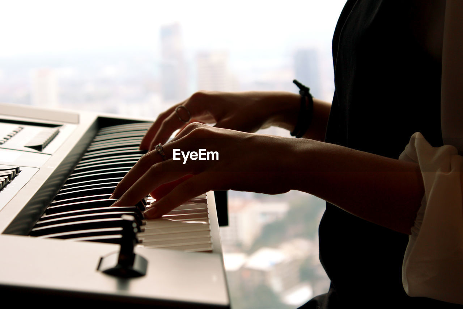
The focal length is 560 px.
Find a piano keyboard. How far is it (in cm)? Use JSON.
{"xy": [103, 218], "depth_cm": 44.0}
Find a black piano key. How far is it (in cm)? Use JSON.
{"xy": [77, 226], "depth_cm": 43.2}
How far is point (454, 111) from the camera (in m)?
0.447
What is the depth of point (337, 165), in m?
0.443
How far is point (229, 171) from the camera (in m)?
0.447
